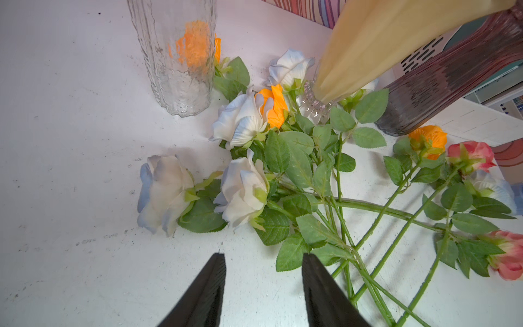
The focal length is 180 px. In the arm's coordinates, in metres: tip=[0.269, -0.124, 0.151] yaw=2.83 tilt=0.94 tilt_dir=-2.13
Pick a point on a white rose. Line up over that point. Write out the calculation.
White rose: pixel (166, 178)
Going straight down, the gripper lands at: (224, 256)
Offset right in the image ≈ -0.068 m
Offset up in the image ≈ 0.063 m
Image right, in the arm's axes = (cos(yaw), sin(yaw)) = (cos(2.83), sin(2.83)) = (-0.952, 0.307)
Image up, in the arm's axes = (-sin(yaw), cos(yaw)) = (-0.307, -0.952)
Move = offset right × image right + offset up × image up = -0.068 × (-0.952, 0.307) + 0.063 × (-0.307, -0.952) = (0.045, -0.081) m
New position = tip + move = (0.269, -0.124) + (0.045, -0.081) = (0.314, -0.205) m
Length of the move = √(0.045² + (-0.081)²) = 0.093 m
Lined up before the move (within 0.02 m)? 0.093 ≥ 0.02, so no
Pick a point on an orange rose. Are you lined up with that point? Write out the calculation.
Orange rose: pixel (427, 138)
Going straight down, the gripper lands at: (224, 256)
Offset right in the image ≈ 0.375 m
Offset up in the image ≈ 0.196 m
Image right, in the arm's axes = (cos(yaw), sin(yaw)) = (cos(2.83), sin(2.83)) = (-0.952, 0.307)
Image up, in the arm's axes = (-sin(yaw), cos(yaw)) = (-0.307, -0.952)
Move = offset right × image right + offset up × image up = 0.375 × (-0.952, 0.307) + 0.196 × (-0.307, -0.952) = (-0.417, -0.071) m
New position = tip + move = (0.269, -0.124) + (-0.417, -0.071) = (-0.148, -0.195) m
Length of the move = √((-0.417)² + (-0.071)²) = 0.423 m
Lined up (within 0.02 m)? 0.423 ≥ 0.02, so no
